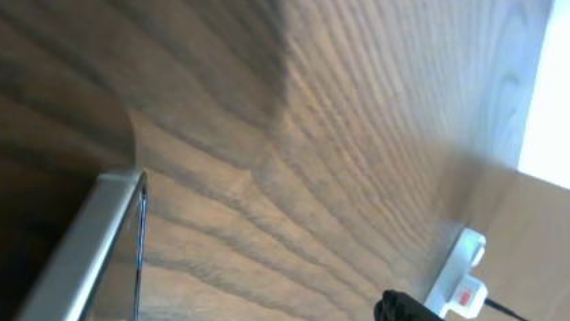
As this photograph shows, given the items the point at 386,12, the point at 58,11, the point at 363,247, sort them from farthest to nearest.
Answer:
1. the point at 363,247
2. the point at 386,12
3. the point at 58,11

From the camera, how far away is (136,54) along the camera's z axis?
77mm

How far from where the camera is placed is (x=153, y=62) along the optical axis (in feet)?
0.27

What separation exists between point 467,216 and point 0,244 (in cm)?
61.2

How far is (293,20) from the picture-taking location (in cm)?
11.3

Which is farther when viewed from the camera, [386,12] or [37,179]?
[386,12]

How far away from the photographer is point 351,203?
209mm

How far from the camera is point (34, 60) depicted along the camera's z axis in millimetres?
62

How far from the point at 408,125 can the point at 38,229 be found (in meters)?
0.19

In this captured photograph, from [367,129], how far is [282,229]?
0.195 feet

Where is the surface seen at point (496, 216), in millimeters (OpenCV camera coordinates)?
(454, 121, 1013)

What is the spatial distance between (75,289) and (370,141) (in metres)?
0.15

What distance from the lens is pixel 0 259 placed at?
0.07 m

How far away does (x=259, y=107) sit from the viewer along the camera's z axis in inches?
4.59

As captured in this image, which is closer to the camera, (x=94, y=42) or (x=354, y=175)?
(x=94, y=42)

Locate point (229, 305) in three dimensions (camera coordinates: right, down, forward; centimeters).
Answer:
(-1.9, 5.0, 15.0)

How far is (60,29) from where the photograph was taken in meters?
0.06

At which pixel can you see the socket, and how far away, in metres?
(458, 282), 0.600 metres
